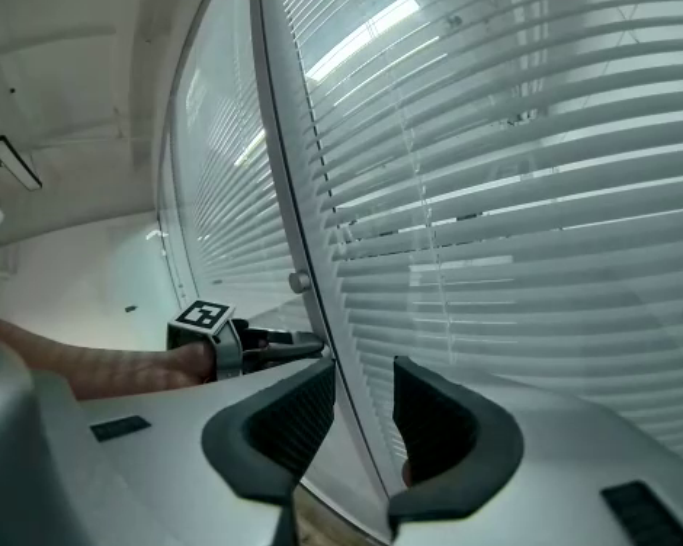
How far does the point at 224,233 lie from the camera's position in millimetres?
586

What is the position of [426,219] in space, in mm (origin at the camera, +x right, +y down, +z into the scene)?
(84, -52, 204)

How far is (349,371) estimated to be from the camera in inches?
12.94

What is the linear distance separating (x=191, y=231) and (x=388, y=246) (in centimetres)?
103.6

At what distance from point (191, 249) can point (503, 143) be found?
1.246 meters

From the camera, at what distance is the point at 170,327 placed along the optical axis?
0.757 ft

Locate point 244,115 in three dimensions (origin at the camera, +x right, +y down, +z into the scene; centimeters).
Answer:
(-20.5, -31.4, 36.7)

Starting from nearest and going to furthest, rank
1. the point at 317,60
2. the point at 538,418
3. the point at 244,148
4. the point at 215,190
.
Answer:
the point at 538,418
the point at 317,60
the point at 244,148
the point at 215,190

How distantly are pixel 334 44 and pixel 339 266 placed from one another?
300 millimetres

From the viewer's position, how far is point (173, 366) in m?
0.217

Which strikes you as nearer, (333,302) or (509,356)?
(509,356)

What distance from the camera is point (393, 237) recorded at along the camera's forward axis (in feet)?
0.779

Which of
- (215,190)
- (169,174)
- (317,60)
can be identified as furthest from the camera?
(169,174)

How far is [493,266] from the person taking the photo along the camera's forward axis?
171 mm

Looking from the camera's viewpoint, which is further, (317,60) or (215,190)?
(215,190)

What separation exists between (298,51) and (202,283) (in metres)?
1.043

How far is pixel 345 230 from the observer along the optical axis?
0.925 feet

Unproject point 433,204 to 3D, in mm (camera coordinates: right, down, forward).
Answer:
(89, -66, 193)

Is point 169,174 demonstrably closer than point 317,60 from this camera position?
No

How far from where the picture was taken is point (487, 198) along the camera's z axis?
0.157 meters

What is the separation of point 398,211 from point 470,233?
0.078 meters

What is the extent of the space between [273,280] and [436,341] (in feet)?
1.083

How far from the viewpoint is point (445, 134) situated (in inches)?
6.38
